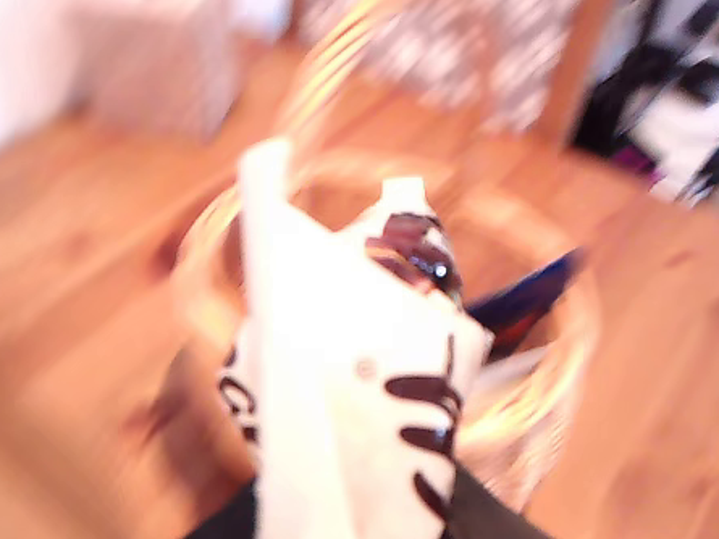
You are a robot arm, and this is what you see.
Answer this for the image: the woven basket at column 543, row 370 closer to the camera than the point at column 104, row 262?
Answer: Yes.
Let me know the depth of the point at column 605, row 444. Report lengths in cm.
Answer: The camera is 44.0 cm from the point at column 605, row 444.
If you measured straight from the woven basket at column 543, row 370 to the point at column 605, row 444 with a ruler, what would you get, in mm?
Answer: It comes to 145 mm.
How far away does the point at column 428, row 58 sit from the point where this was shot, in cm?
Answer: Close to 72.6 cm.
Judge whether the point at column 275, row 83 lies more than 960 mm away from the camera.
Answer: No.
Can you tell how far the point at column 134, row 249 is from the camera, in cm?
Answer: About 55.0 cm.
